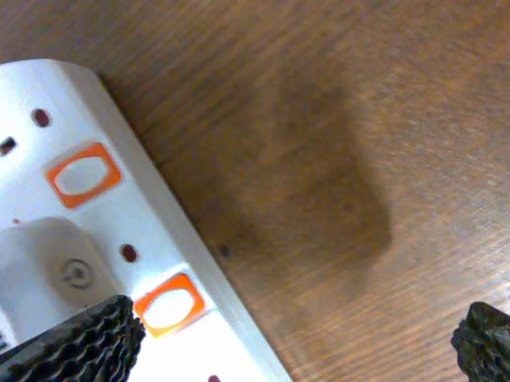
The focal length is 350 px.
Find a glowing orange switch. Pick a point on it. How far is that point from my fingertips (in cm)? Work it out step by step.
Where the fingertips would meet: pixel (301, 316), depth ≈ 9.5 cm
Glowing orange switch: pixel (171, 306), depth ≈ 11.9 cm
Ahead = object depth - fingertip depth = 11.9 - 9.5 = 2.4 cm
Right of the fingertips ≈ -4.5 cm
Down from the fingertips ≈ 0.6 cm
Straight-line distance = √(ahead² + right² + down²) = √(2.4² + (-4.5)² + 0.6²) = 5.1 cm
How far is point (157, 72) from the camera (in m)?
0.137
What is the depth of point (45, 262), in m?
0.095
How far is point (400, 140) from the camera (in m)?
0.125
